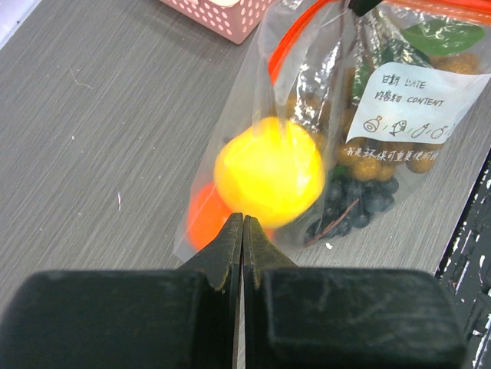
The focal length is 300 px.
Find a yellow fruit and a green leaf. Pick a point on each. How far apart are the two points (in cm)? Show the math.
Yellow fruit: at (268, 173), depth ≈ 19.2 cm
Green leaf: at (442, 38), depth ≈ 17.5 cm
Gap in the image plane ≈ 12.8 cm
Depth gap = 19.2 - 17.5 = 1.7 cm
Straight-line distance = √(gap in the image plane² + depth gap²) = √(12.8² + 1.7²) = 12.9 cm
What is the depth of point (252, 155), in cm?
19.2
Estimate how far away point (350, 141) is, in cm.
21.5
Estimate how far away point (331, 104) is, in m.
0.198
